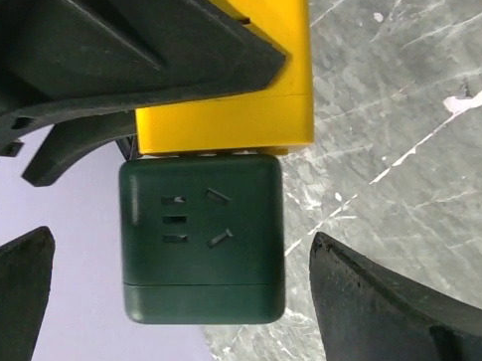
which closer to hand, the yellow cube socket or the dark green cube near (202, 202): the dark green cube
